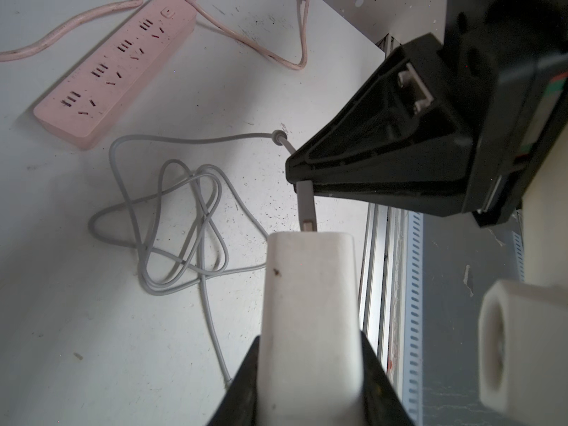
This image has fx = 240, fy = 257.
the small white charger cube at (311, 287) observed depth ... 7.5 centimeters
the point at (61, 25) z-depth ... 28.2 centimeters
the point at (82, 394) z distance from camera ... 21.5 centimeters
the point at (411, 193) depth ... 10.7 centimeters
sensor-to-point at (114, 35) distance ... 27.9 centimeters
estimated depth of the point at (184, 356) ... 24.8 centimeters
